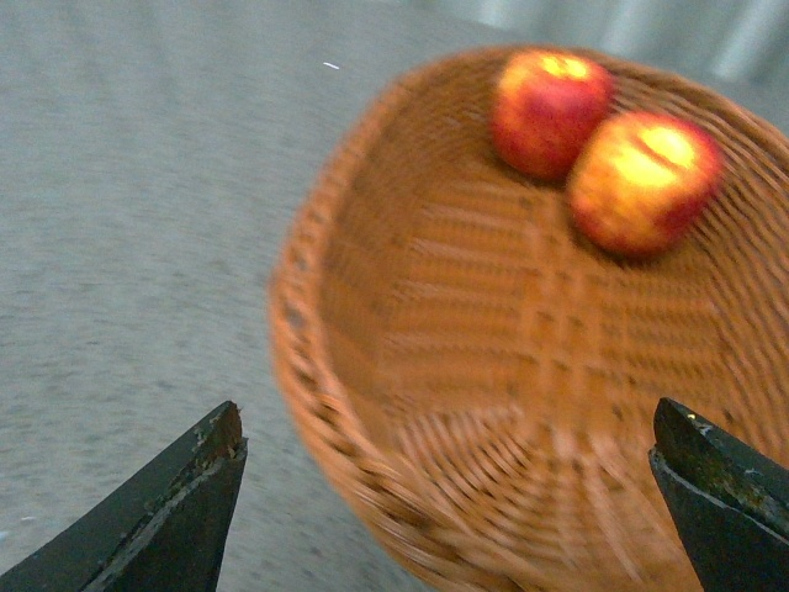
### Would you mind estimating how wide the apple at (551,95) is in inches? Answer in JSON.
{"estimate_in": 2.5}

### Say which is more distant from the camera: the apple at (551,95) or the wicker basket. Answer in JSON.
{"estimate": "apple"}

